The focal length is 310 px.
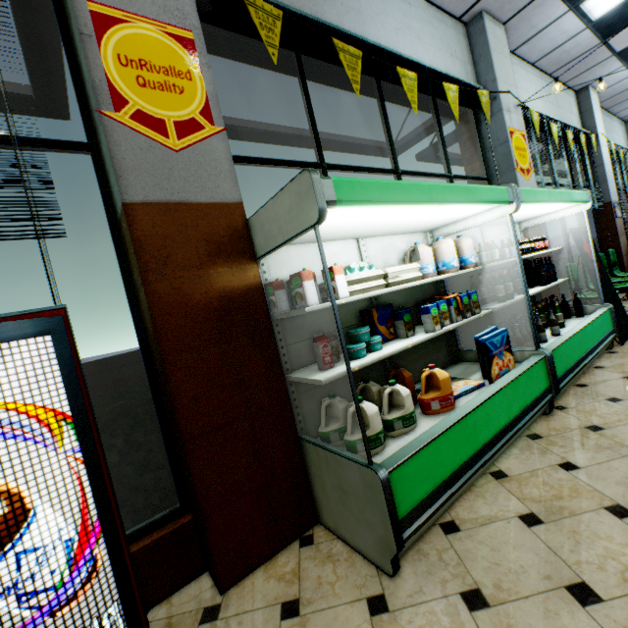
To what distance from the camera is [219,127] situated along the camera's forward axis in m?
2.04

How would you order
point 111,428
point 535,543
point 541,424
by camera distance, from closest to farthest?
point 535,543, point 111,428, point 541,424

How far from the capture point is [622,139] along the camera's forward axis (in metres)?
10.1

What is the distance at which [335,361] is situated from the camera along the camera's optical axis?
2230 mm

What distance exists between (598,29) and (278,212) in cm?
777

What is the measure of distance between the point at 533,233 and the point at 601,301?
1.31 metres

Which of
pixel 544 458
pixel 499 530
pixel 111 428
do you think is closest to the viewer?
pixel 499 530

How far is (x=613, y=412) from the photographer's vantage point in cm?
264

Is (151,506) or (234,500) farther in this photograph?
(151,506)

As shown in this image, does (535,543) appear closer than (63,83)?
Yes

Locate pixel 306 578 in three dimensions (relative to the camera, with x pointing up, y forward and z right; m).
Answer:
(-1.46, 1.74, -0.04)

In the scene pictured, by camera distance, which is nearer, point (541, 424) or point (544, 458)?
point (544, 458)

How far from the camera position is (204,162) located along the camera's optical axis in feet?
6.44

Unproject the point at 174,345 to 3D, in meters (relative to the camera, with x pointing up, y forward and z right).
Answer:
(-0.18, 1.75, -0.78)

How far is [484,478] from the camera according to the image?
86.9 inches

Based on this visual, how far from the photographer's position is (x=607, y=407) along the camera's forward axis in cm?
274

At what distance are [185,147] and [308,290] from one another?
114 cm

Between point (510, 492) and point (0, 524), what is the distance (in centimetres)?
255

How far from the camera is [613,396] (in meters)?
2.90

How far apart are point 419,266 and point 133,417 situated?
2.36 meters

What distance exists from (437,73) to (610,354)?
4.11 m

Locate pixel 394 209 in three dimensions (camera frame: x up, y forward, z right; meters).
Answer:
(0.67, 2.03, 0.52)

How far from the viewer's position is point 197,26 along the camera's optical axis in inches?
80.0
